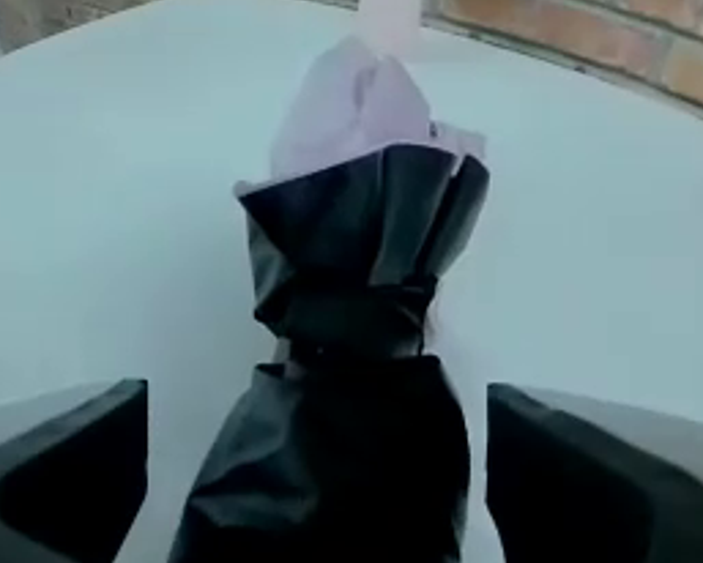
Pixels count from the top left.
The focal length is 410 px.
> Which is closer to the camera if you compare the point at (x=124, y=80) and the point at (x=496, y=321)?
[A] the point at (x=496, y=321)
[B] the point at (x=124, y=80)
A
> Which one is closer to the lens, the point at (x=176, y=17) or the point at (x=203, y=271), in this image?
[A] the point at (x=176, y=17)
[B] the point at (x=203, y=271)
B
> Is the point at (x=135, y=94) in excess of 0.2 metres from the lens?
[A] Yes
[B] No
A
